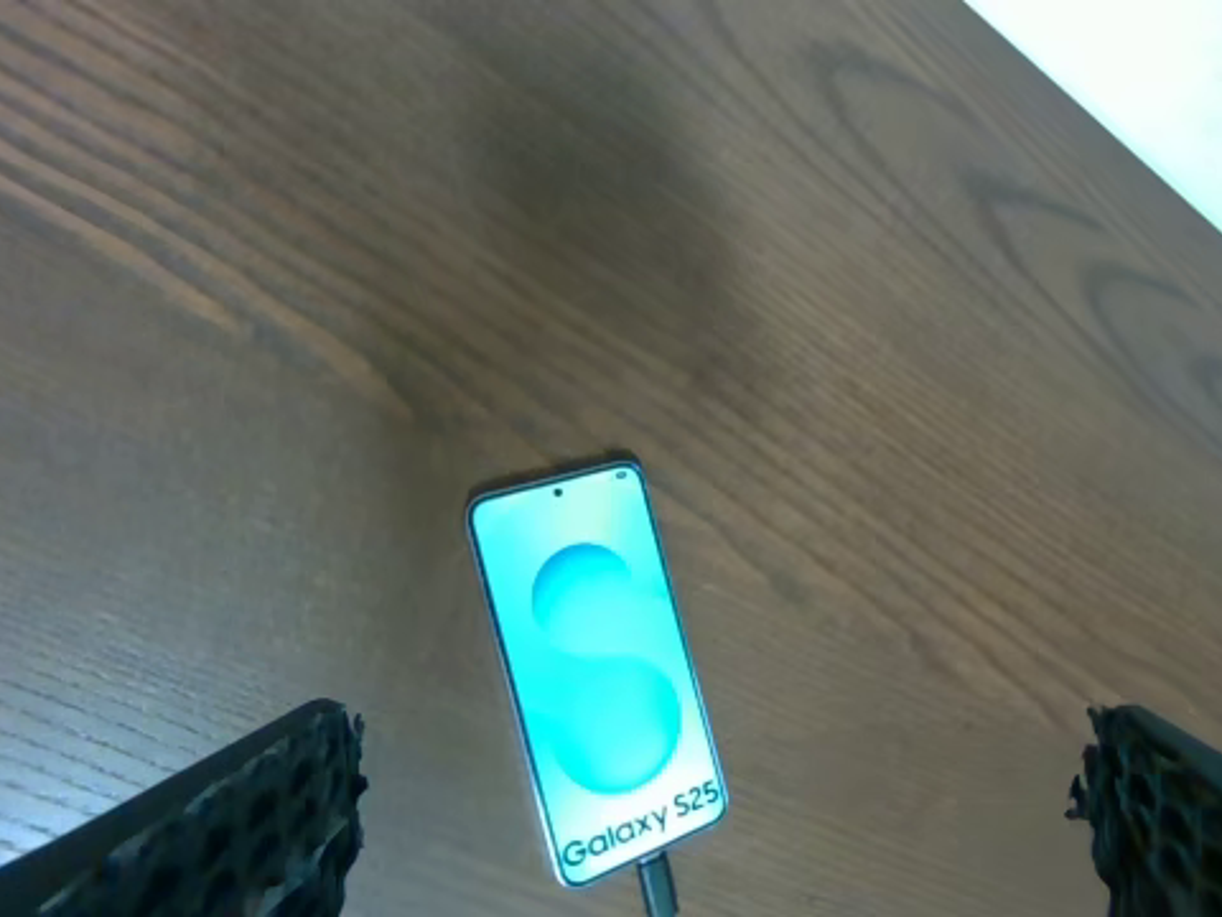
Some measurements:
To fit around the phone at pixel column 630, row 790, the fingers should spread 7 centimeters.
